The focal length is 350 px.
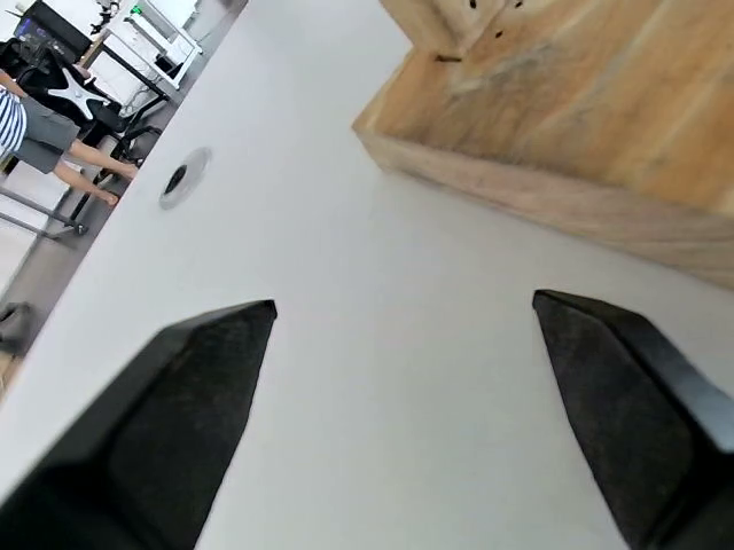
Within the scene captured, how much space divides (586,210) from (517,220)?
0.023 metres

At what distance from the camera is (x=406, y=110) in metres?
0.156

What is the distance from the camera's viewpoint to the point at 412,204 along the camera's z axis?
5.77 inches

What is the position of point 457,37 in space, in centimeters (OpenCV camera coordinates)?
(3.2, -10.9, 14.8)

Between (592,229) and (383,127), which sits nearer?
(592,229)

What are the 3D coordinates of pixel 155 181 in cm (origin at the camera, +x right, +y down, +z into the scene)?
(-22.2, -11.0, 34.1)

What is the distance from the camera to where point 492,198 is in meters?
0.122

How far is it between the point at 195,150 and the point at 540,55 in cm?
30.4

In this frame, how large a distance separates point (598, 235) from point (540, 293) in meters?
0.030

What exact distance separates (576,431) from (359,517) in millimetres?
69

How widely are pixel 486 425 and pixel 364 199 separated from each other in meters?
0.113

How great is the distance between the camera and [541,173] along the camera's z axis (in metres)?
0.097

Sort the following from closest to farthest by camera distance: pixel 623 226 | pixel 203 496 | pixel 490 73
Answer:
1. pixel 203 496
2. pixel 623 226
3. pixel 490 73

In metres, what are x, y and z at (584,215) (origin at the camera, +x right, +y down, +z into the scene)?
(0.056, -0.022, 0.097)

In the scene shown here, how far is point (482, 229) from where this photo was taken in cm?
12.2

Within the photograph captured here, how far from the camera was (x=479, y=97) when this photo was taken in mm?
132

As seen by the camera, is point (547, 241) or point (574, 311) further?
point (547, 241)

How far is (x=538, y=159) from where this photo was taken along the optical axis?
104mm

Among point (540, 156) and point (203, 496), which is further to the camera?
point (540, 156)

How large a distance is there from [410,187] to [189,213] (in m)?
0.199

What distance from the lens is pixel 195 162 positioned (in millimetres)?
307

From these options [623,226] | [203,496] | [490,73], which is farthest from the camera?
[490,73]

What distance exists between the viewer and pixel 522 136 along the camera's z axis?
0.111m
